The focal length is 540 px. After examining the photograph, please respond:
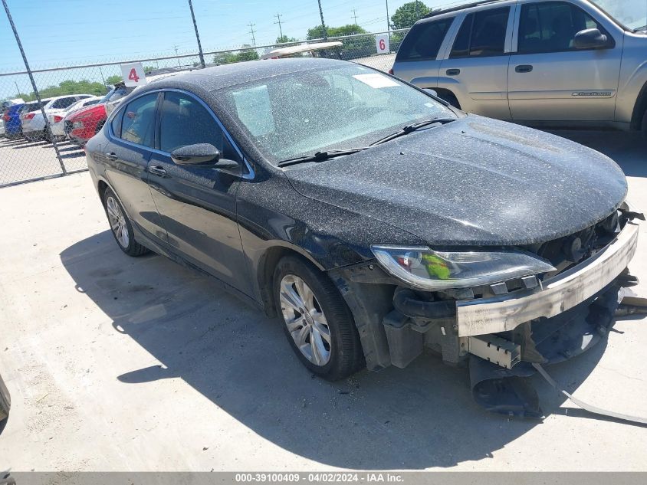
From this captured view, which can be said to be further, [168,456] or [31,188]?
[31,188]

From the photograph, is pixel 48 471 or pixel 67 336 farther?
pixel 67 336

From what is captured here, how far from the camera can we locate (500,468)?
2.46 meters

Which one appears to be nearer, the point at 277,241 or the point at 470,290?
the point at 470,290

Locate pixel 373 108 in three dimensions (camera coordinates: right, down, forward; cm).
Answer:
(37, -98, 392)

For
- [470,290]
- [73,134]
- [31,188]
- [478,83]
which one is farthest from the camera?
[73,134]

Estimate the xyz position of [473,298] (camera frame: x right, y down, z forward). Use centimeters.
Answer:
(68, 25, 243)

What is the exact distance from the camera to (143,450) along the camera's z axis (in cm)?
297

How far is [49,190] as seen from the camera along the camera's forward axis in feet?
32.6

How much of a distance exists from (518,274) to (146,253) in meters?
4.36

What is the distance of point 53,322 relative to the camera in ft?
15.2

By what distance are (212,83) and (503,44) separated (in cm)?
463

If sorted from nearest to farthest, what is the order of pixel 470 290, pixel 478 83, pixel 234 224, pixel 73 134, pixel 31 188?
pixel 470 290 < pixel 234 224 < pixel 478 83 < pixel 31 188 < pixel 73 134

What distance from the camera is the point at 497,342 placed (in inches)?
101

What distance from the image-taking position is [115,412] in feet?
10.9

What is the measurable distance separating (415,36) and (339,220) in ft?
20.3

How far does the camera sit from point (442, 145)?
11.2 feet

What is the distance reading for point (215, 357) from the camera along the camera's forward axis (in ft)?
12.2

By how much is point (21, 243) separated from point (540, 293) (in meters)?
6.64

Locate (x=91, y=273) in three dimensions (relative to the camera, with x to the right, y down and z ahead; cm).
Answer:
(-240, 33, 559)

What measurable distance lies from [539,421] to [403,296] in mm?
955

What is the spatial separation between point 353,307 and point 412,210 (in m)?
0.58

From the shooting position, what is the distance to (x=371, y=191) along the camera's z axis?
2.87 m
